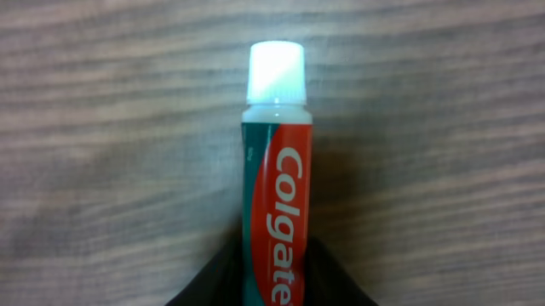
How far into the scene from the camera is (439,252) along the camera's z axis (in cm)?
9.7

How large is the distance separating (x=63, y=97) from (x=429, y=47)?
129 mm

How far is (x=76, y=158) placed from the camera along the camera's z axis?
10.1cm

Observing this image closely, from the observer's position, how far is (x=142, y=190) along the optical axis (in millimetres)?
100

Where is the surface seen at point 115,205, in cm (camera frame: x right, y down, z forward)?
(-5.7, 2.0, 10.1)

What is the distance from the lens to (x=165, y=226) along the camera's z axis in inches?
3.96

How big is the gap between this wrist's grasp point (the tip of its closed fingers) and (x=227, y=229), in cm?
1.7

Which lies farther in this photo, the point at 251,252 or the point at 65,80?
the point at 65,80

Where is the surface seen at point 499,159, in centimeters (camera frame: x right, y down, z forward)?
(7.8, 0.3, 9.3)

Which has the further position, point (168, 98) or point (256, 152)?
point (168, 98)

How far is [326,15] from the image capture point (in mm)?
92

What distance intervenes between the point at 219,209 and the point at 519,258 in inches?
4.19

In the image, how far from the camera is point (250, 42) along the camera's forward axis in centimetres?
9.4

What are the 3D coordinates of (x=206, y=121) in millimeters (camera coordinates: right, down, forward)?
(-22, -11, 97)

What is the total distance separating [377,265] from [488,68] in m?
0.077

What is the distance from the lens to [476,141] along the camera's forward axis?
0.093 meters

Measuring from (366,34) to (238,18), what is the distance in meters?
0.043

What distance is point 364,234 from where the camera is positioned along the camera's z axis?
9.7cm

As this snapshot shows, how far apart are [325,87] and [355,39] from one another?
0.019m

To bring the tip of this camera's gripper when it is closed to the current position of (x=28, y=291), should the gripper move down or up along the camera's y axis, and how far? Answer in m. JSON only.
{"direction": "down", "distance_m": 0.019}

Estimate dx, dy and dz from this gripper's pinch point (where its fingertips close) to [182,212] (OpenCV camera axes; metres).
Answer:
(-0.031, -0.013, 0.005)

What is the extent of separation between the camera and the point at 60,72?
9.8 centimetres

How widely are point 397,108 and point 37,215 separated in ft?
0.449

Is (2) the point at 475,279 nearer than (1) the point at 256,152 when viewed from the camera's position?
No

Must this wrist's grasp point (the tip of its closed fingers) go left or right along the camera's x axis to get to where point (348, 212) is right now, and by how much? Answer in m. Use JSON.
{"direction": "right", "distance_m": 0.028}
